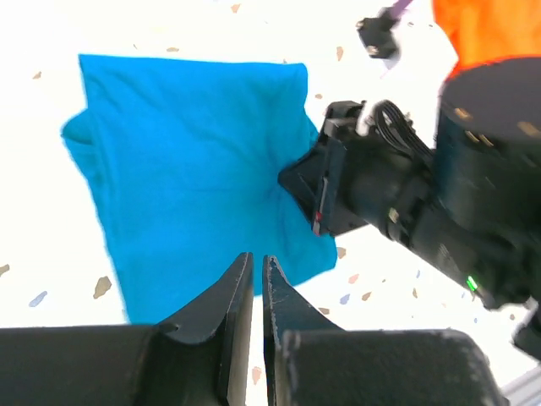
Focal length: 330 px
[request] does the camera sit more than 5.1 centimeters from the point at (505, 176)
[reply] yes
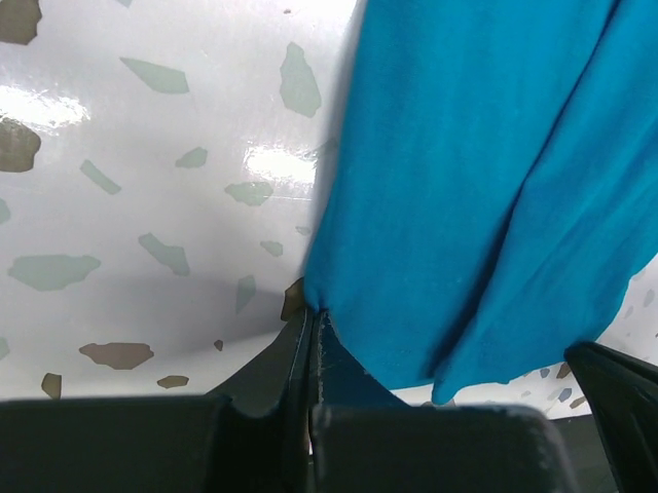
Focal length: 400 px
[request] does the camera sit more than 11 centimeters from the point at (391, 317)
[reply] yes
